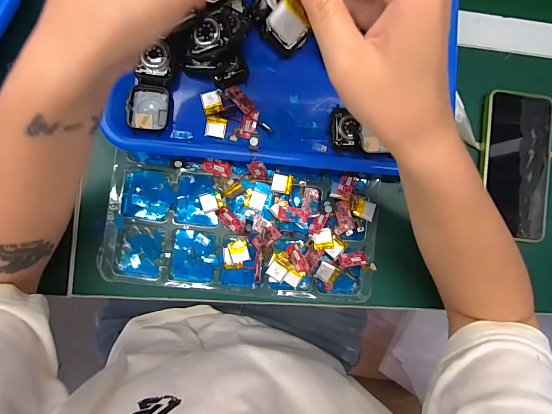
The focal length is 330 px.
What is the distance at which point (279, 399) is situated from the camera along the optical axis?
0.259m

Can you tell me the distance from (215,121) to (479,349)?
0.293 m

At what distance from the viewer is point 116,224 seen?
0.308 m

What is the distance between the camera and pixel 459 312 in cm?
28.9

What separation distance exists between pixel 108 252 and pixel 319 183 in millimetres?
212

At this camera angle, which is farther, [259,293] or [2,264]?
[259,293]

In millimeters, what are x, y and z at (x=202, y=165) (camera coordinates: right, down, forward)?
(-70, -40, 315)

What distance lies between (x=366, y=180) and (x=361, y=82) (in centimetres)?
18.0

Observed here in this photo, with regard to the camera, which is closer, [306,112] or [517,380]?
[517,380]

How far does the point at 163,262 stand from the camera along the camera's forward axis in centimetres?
31.9

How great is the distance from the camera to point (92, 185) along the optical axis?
0.316 metres

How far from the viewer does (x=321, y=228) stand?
32.3cm

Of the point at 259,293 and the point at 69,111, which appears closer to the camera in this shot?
the point at 69,111

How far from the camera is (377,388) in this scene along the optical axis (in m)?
0.751

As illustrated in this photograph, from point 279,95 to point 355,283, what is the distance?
0.669ft

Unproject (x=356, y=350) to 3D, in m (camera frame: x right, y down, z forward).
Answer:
(0.131, 0.232, 0.533)

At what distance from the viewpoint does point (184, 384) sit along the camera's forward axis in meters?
0.252

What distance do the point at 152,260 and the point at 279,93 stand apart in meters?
0.205

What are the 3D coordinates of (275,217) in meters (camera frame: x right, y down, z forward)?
(0.000, 0.011, 0.325)

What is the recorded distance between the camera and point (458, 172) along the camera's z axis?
0.199 meters

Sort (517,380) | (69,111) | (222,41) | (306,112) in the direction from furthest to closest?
(306,112) > (222,41) > (517,380) > (69,111)

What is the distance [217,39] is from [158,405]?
0.946ft

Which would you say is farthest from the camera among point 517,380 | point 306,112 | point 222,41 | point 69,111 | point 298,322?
point 298,322
